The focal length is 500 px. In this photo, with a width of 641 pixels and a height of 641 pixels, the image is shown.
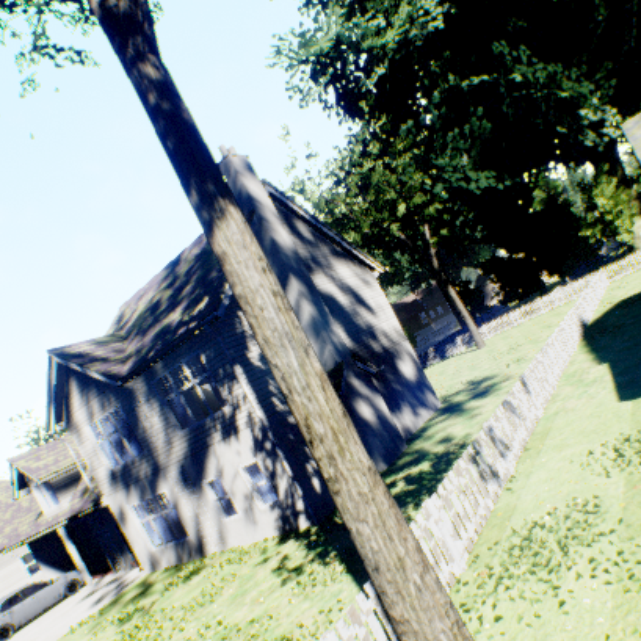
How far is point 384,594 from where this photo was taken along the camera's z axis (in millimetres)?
5558

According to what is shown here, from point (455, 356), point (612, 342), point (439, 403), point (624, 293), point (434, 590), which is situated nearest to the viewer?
point (434, 590)

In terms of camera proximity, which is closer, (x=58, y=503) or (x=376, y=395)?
(x=376, y=395)

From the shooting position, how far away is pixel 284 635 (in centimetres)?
883

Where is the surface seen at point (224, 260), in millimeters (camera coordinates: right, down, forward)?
(-1103, -676, 6211)

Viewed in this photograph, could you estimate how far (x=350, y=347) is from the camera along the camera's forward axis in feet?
64.3

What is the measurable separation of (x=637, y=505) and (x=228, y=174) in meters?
16.1

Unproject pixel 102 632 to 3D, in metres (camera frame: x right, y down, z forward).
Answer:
(-6.64, 9.66, 15.49)

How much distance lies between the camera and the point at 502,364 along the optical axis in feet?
83.0

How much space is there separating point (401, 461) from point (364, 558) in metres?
11.4

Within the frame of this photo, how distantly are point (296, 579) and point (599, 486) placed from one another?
701 cm

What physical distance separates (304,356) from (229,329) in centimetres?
986

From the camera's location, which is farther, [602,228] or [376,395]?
[602,228]

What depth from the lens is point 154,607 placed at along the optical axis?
15.2 meters

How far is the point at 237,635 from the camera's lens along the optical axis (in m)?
9.98

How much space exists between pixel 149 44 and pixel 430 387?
1875 cm

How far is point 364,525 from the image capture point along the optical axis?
5.58 metres

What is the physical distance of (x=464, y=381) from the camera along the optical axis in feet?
85.8

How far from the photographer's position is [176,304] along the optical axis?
18347 millimetres

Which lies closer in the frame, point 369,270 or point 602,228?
point 369,270

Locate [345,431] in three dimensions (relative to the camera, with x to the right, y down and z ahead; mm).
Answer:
(312, 1331, 5826)

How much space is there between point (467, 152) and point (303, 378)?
35991mm

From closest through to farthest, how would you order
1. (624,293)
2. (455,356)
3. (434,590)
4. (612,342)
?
(434,590), (612,342), (624,293), (455,356)
